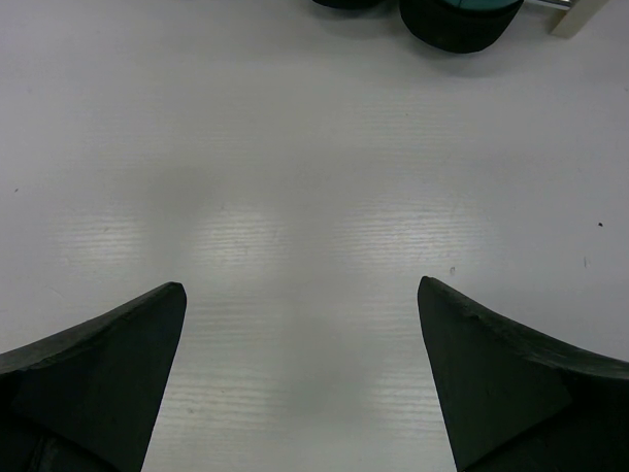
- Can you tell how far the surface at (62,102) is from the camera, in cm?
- Depth: 30.2 centimeters.
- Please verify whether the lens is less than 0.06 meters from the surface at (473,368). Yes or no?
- No.
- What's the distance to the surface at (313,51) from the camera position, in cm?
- Its depth is about 29.8 centimeters.
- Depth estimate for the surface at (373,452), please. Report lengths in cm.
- Its depth is about 27.1 centimeters.
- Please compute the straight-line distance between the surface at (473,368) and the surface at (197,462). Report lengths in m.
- That's roughly 0.245 meters.
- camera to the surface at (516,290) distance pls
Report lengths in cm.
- Its depth is about 27.7 centimeters.
